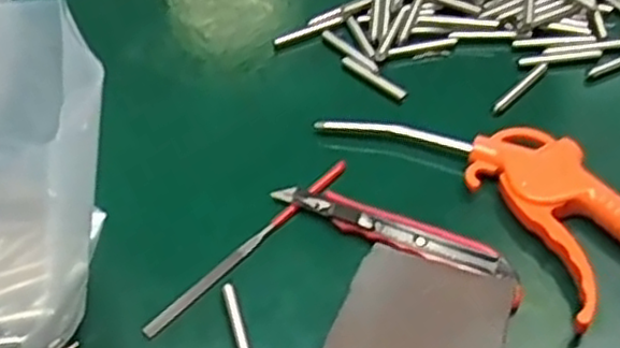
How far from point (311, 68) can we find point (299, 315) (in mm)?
211

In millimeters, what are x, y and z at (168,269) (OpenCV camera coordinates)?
(-81, 54, 435)

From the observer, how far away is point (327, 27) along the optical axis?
22.86 inches

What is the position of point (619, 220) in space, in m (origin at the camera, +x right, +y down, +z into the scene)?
(0.172, 0.026, 0.429)

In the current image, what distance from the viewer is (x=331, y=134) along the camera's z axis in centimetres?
50.4

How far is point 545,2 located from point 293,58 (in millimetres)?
196

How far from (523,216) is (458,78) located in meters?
0.137

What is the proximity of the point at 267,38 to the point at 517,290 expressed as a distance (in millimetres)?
285

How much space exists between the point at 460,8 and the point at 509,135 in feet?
0.470

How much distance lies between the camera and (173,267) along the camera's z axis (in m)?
0.436

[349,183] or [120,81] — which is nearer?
[349,183]

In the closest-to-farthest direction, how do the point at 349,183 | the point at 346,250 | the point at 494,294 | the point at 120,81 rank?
the point at 494,294, the point at 346,250, the point at 349,183, the point at 120,81

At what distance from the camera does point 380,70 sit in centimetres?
54.7

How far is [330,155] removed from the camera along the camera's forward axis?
1.630ft

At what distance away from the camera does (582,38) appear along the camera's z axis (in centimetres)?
56.1

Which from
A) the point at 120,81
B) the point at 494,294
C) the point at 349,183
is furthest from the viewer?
the point at 120,81

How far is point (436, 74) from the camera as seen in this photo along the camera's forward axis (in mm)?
542

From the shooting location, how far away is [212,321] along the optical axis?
1.357 ft

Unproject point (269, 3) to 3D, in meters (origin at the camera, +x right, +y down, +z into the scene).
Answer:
(-0.033, -0.139, 0.621)

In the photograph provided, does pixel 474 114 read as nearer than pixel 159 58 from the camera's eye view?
Yes

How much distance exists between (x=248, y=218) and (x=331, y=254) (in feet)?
0.187

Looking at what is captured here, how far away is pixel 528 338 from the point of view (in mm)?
408
